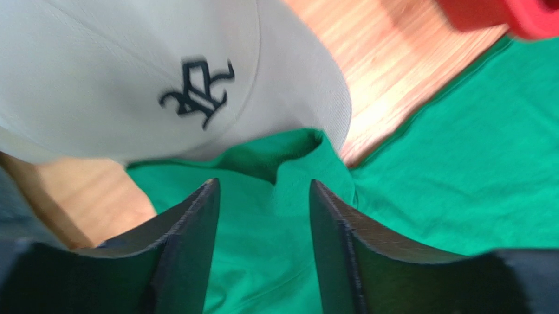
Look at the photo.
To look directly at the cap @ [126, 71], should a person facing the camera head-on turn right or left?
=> Right.
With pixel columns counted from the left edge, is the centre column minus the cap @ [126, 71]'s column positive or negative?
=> Positive.
